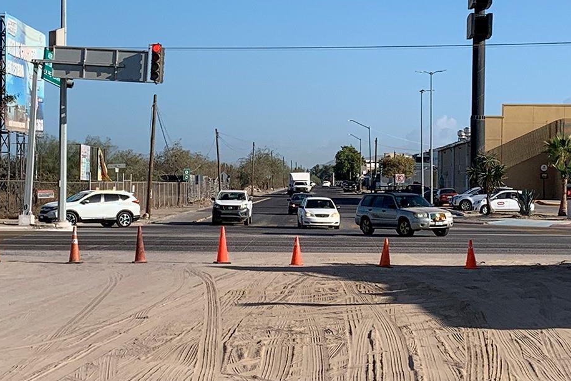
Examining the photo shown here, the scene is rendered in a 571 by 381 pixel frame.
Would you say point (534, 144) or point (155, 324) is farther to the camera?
point (534, 144)

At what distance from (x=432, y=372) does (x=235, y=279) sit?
8096 mm

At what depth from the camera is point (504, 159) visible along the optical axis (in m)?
74.2

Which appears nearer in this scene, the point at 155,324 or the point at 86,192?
the point at 155,324

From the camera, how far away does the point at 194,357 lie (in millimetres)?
9286

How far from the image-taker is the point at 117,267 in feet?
62.2

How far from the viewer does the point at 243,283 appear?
1565cm

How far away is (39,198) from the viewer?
47.6 meters

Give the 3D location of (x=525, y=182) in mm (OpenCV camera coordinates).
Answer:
(22097, -769, 74760)

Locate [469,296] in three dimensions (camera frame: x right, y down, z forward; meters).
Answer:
(3.00, 1.73, 13.33)

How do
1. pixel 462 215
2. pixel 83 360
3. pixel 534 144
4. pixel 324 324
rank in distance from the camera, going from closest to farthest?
pixel 83 360 → pixel 324 324 → pixel 462 215 → pixel 534 144

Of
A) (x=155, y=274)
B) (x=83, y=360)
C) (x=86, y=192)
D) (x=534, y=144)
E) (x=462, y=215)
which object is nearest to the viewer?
(x=83, y=360)

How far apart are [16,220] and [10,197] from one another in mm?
6183

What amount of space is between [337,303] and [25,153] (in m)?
40.5

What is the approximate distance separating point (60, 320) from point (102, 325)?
0.82 metres

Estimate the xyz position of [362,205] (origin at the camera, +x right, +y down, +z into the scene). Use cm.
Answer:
(313, 62, 3306)

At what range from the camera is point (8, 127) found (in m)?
43.5

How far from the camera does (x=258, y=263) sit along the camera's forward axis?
20116 millimetres

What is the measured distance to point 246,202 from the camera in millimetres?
40445

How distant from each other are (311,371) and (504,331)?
3.12 metres

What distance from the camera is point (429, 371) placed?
8.56 meters

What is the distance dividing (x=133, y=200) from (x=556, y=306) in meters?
29.2

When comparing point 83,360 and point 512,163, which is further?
point 512,163
